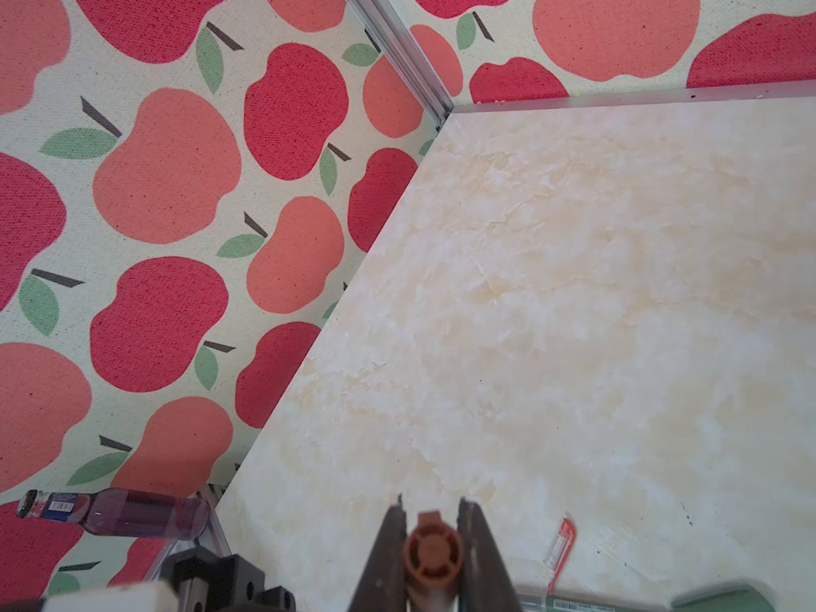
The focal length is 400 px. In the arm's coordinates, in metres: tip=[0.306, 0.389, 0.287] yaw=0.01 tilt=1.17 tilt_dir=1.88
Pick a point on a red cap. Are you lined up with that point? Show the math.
Red cap: pixel (561, 544)
Spot straight below the gripper: (649, 569)
Offset right in the image ~ -0.059 m
Offset up in the image ~ 0.018 m
Image right, in the arm's axes = (cos(yaw), sin(yaw)) = (cos(0.01), sin(0.01)) = (1.000, 0.010)
Image up, in the arm's axes = (-sin(yaw), cos(yaw)) = (-0.010, 1.000)
Move = offset right * image right + offset up * image up = -0.059 * (1.000, 0.010) + 0.018 * (-0.010, 1.000) = (-0.059, 0.017) m
New position = tip + move = (0.306, 0.389) + (-0.059, 0.017) = (0.247, 0.406) m
Distance to move = sqrt((-0.059)**2 + 0.017**2) = 0.061 m
Lined up (within 0.02 m)? 0.061 >= 0.02, so no
